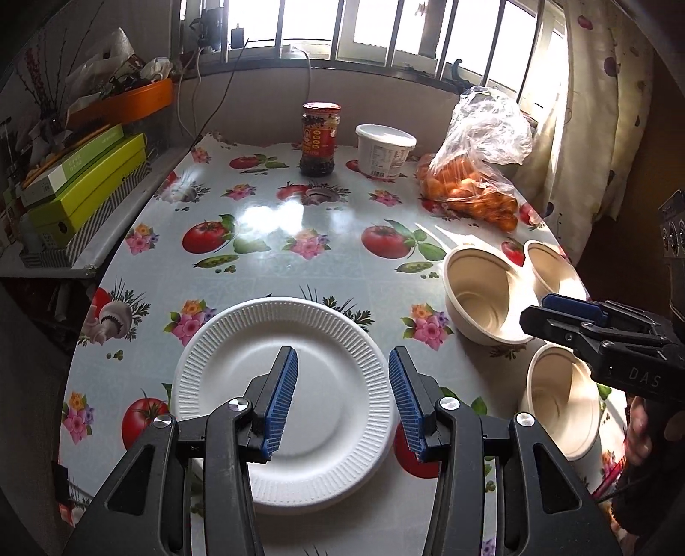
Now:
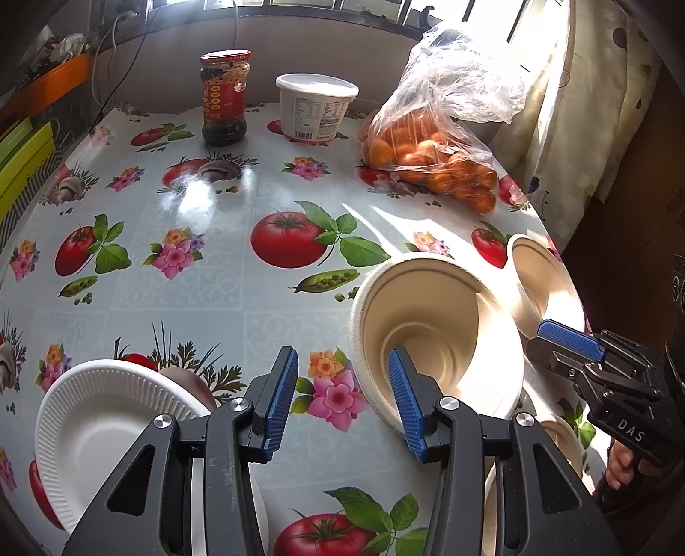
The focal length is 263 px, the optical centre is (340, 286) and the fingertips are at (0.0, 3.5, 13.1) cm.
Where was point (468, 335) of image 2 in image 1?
[503, 299]
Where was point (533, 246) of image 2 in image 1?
[544, 249]
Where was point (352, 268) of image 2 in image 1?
[428, 261]
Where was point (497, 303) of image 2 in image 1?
[520, 277]
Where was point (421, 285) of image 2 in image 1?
[472, 267]
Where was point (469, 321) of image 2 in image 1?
[503, 290]
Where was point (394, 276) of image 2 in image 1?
[457, 258]
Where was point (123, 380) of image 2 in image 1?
[296, 309]
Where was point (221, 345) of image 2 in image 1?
[355, 298]
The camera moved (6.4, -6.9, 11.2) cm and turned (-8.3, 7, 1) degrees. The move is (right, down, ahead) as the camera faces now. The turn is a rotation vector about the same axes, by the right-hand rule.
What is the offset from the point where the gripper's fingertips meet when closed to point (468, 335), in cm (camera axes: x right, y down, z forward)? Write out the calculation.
Same point in image 1: (503, 299)
Lens distortion: noticeable, but triangulation still works here
Corrected for the turn = (503, 299) rotated by (8.3, -7, -1) degrees = (462, 259)
Parallax in y = 259 - 335 = -76 px
Pixels from centre = 259 - 286 = -27 px
Depth = (focal length · move down - pixels from centre · move ahead) / parallax = (263 · (-6.9) - (-27) · 11.2) / (-76) = (-1814.7 - (-302.4)) / (-76) = -1512.3 / (-76) = 19.9 cm
Right of the camera ≈ 10.6 cm
Down from the camera ≈ 4.1 cm
Offset = (right, down, depth) - fingertips = (10.6, 4.1, 19.9) - (0.0, 3.5, 13.1) = (10.6, 0.6, 6.8) cm
Would the fingertips close on that exact spot? no
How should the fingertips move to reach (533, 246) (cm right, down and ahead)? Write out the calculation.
Same point in image 1: (544, 249)
Lens distortion: too large to triangulate
Estimated depth ≈ 24.0 cm
Right of the camera ≈ 22.1 cm
Down from the camera ≈ -4.7 cm
Offset = (right, down, depth) - fingertips = (22.1, -4.7, 24.0) - (0.0, 3.5, 13.1) = (22.1, -8.2, 10.9) cm
Would the fingertips close on that exact spot? no
